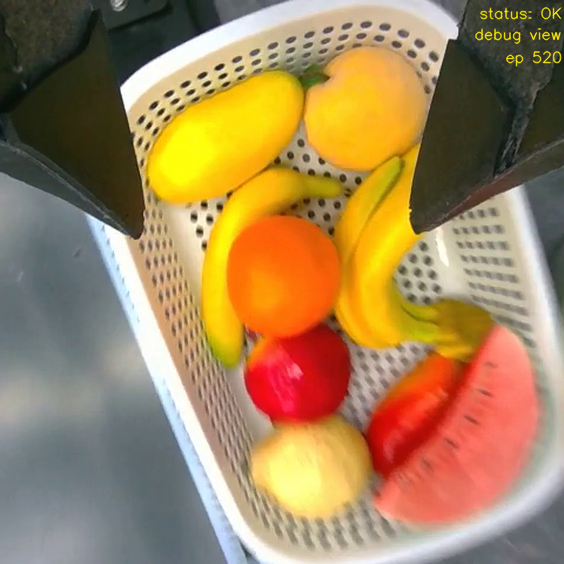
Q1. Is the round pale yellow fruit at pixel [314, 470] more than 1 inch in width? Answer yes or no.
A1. yes

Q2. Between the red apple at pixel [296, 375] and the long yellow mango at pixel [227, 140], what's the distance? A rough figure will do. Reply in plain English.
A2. Close to 6 inches.

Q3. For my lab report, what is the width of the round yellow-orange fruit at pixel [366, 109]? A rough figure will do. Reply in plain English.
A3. 3 inches wide.

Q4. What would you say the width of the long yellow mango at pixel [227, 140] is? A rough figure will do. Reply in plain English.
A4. I'd say 2 inches.

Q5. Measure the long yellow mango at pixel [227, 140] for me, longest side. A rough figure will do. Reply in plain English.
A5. Maybe 5 inches.

